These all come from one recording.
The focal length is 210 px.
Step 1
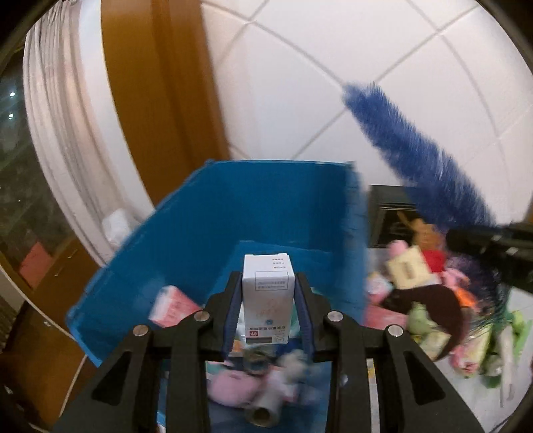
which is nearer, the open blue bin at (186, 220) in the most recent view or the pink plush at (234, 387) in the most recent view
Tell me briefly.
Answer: Going with the pink plush.
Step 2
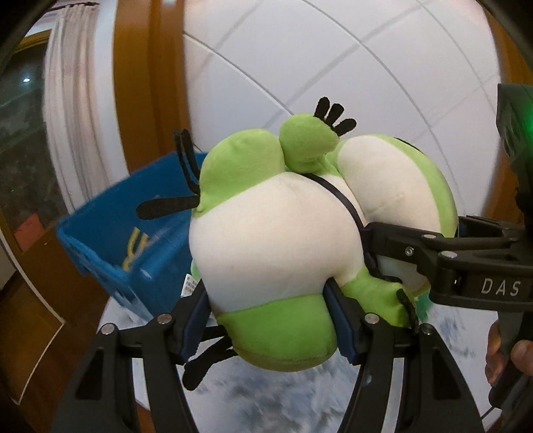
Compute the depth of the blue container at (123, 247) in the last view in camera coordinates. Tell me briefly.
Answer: The depth is 21.4 in.
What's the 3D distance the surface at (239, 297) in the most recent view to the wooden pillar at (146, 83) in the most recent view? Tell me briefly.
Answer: 38.7 in
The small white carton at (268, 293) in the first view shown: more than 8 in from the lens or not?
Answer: no
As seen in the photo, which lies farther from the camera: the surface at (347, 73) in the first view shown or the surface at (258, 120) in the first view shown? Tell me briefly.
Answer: The surface at (258, 120) in the first view shown, by depth.
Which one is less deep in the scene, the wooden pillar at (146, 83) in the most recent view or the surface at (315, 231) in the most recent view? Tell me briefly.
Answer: The surface at (315, 231) in the most recent view is closest.
